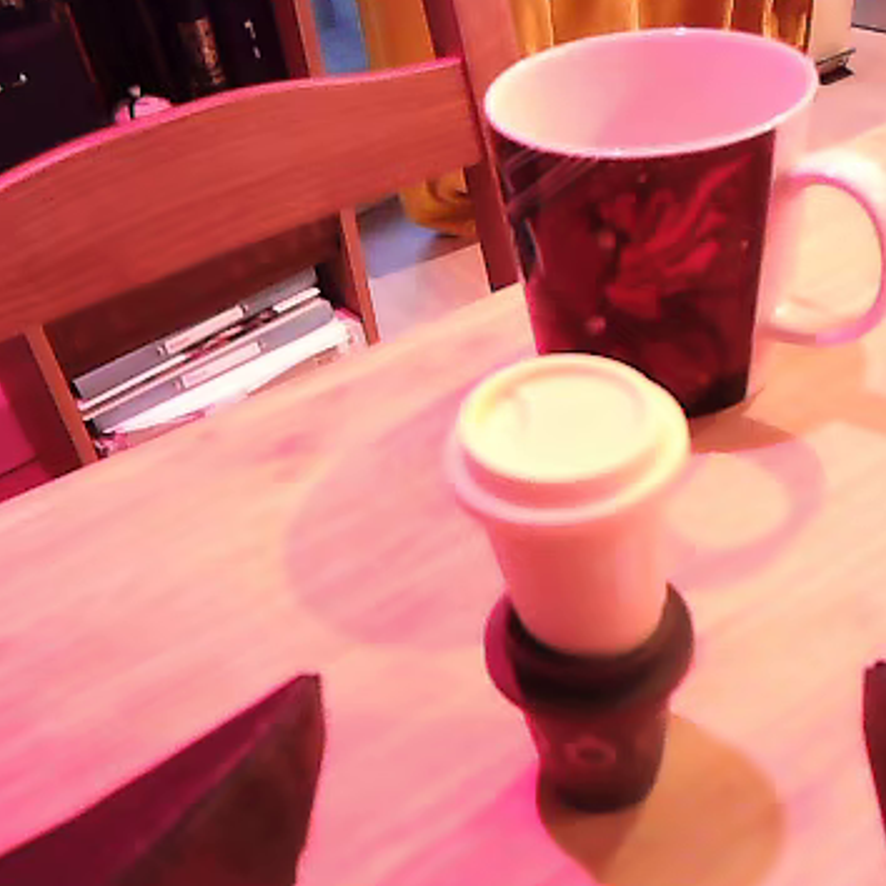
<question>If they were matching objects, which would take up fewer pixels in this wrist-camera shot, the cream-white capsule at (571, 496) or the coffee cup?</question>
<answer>the coffee cup</answer>
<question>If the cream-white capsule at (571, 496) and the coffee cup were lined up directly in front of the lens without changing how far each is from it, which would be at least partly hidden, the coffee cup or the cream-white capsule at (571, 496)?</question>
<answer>the coffee cup</answer>
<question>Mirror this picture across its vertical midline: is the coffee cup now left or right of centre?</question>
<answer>left</answer>
